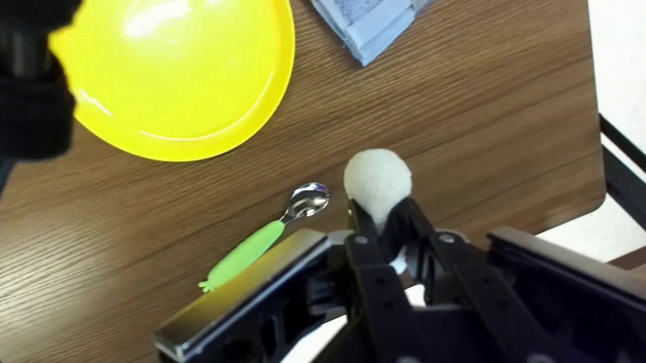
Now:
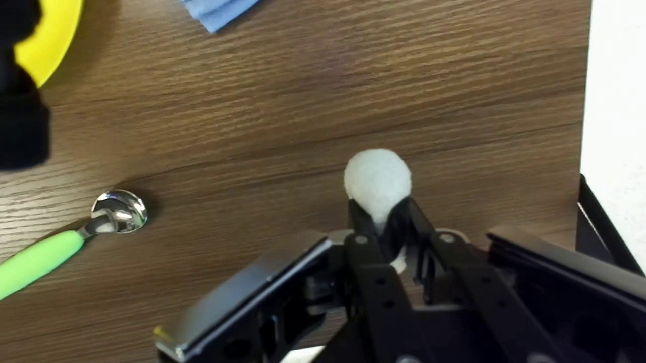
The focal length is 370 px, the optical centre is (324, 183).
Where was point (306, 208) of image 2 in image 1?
[427, 173]
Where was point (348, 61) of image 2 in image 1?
[446, 67]
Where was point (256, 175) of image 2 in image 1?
hidden
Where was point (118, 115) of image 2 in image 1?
[301, 133]
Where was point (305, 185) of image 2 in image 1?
[424, 156]
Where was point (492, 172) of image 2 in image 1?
[545, 122]
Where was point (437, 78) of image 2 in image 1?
[502, 67]
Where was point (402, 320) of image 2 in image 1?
on the gripper
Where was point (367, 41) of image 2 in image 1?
[457, 52]
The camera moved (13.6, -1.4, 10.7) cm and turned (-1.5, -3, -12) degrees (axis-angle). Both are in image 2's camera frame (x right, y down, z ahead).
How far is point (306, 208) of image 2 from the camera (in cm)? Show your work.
Same point in image 1: (427, 173)
Lens distortion: small
With the camera's turn undone = (427, 173) rotated by (1.5, 3, 12) degrees = (449, 187)
Disparity in x = 449 - 306 = 143 px
Pixels from centre = 449 - 324 = 125 px
Depth = (focal length * move right - pixels from centre * move ahead) / disparity = (370 * 13.6 - 125 * 10.7) / 143 = (5032 - 1337.5) / 143 = 3694.5 / 143 = 25.8 cm
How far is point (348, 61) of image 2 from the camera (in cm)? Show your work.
Same point in image 1: (446, 67)
Lens distortion: small
With the camera's turn undone = (446, 67) rotated by (1.5, 3, 12) degrees = (492, 85)
Disparity in x = 492 - 348 = 144 px
Pixels from centre = 492 - 324 = 168 px
Depth = (focal length * move right - pixels from centre * move ahead) / disparity = (370 * 13.6 - 168 * 10.7) / 144 = (5032 - 1797.6) / 144 = 3234.4 / 144 = 22.5 cm
